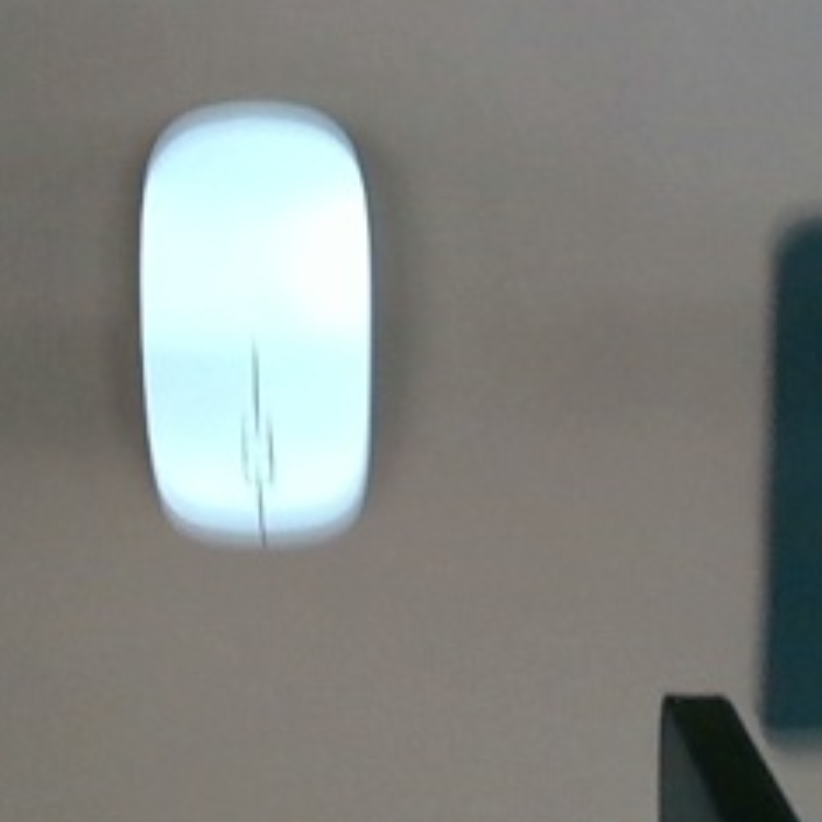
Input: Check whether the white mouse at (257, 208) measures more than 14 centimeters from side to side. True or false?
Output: False.
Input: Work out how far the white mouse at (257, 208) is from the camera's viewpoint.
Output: 34.7 centimeters.
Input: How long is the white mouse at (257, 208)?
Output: 12.0 centimeters.
